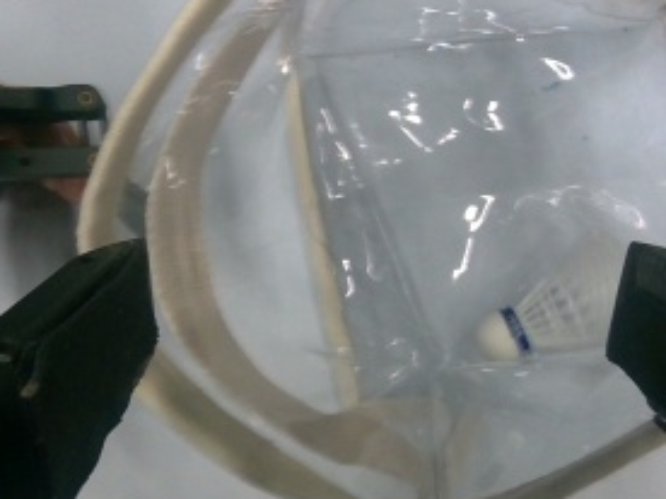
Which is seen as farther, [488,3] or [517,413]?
[488,3]

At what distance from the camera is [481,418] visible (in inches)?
11.09

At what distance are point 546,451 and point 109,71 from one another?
32.3cm

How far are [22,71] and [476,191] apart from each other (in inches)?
10.67

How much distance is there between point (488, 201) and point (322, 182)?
9.5 cm

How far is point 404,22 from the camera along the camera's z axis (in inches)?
12.18

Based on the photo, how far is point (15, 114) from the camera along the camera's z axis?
185 millimetres

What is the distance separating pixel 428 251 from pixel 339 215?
2.10 inches

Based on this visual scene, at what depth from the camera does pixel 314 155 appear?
0.973ft

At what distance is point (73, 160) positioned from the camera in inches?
7.44

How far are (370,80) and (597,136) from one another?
0.446 feet

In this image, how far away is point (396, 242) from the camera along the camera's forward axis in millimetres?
292

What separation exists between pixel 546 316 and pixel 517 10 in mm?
181

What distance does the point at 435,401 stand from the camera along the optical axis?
281mm

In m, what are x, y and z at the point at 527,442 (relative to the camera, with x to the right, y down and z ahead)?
(0.103, 0.102, 0.281)

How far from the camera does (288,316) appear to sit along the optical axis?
0.285 metres

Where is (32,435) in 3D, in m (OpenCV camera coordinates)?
(-0.035, 0.021, 0.060)

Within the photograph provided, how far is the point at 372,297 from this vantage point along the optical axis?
28.7 cm

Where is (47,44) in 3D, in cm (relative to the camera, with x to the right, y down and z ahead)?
(-16.7, -12.0, 30.1)
